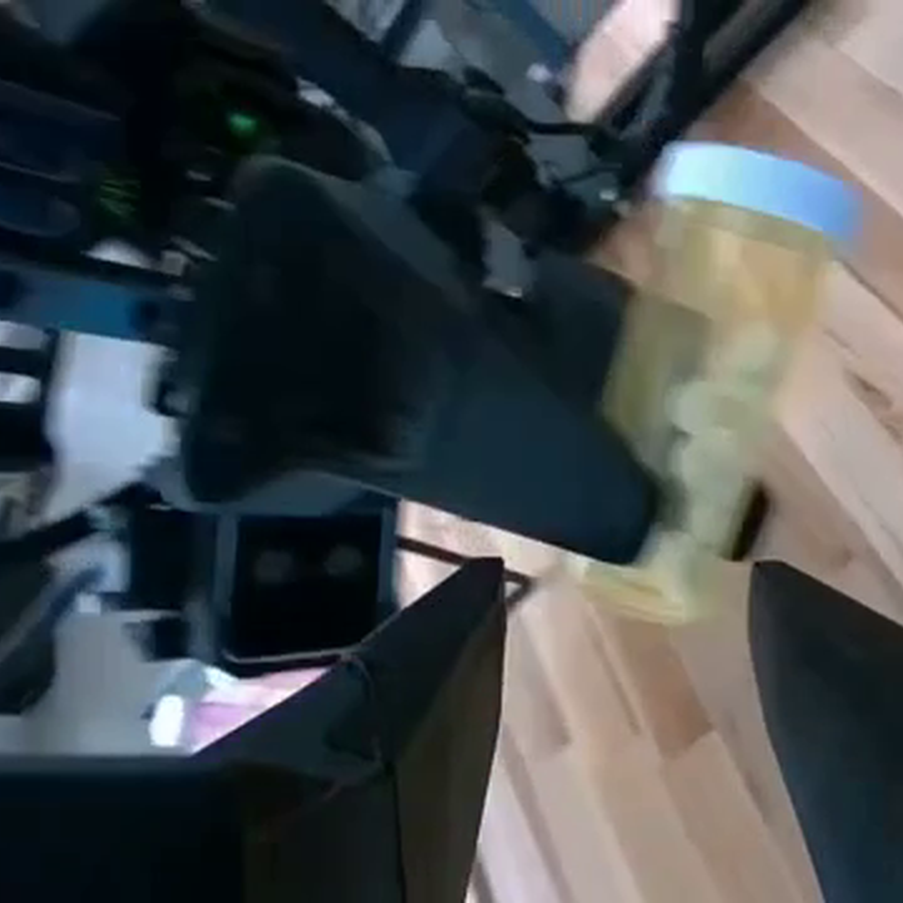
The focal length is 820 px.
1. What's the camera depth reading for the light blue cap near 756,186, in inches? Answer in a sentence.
From the lens, the light blue cap near 756,186 is about 3.9 inches away.
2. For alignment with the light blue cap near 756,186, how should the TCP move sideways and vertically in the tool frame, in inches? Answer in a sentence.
The planar move that aligns the end effector with the light blue cap near 756,186 is 0.5 inches right and 2.1 inches up.
